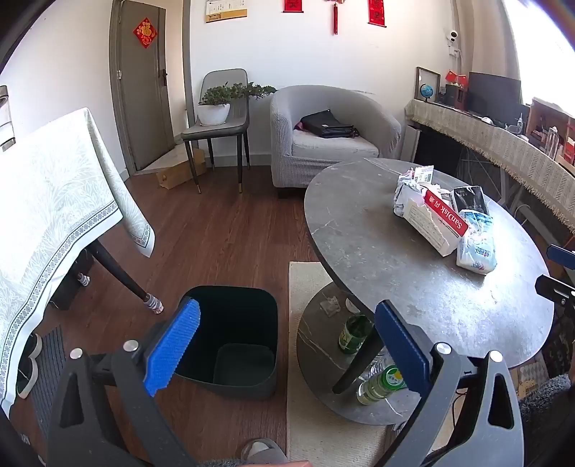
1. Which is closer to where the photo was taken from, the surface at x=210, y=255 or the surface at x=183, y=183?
the surface at x=210, y=255
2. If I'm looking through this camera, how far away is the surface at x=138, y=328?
0.638 m
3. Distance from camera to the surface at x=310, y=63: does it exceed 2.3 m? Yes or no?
no
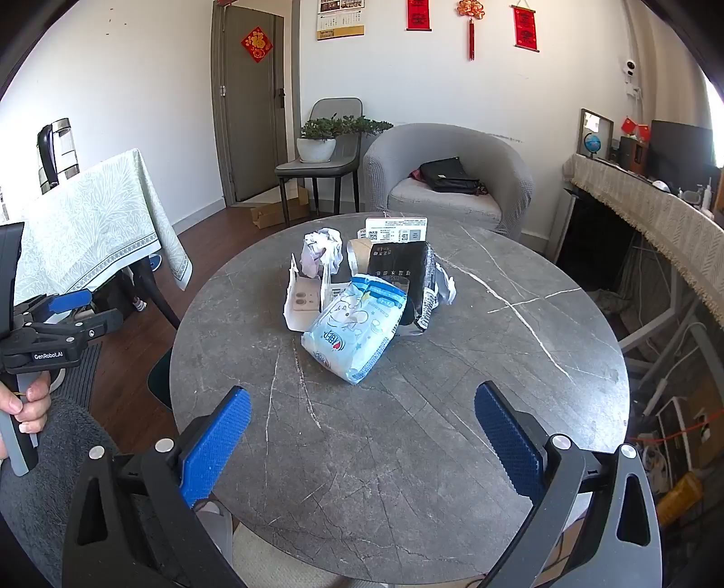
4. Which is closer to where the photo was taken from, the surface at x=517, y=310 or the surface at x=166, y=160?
the surface at x=517, y=310
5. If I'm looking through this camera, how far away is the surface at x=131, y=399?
0.684 m
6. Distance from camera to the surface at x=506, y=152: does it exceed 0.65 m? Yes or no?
yes
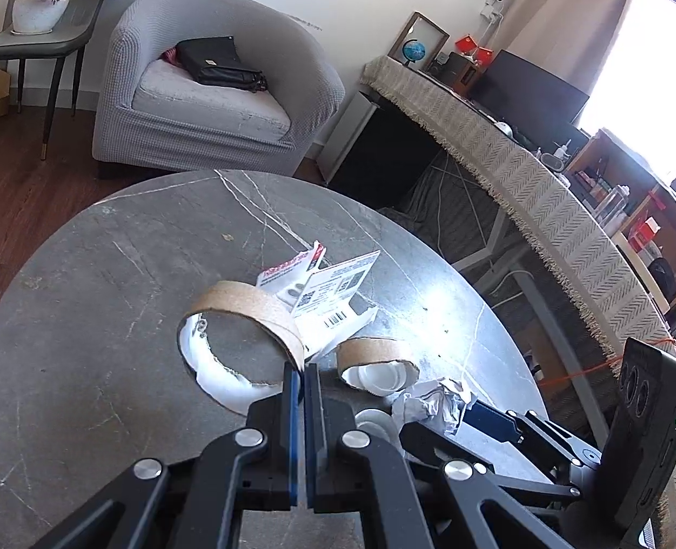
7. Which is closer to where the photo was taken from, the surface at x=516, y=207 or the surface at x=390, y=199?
the surface at x=516, y=207
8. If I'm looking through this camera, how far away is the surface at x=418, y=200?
1.726 m
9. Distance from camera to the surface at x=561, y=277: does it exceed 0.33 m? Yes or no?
yes
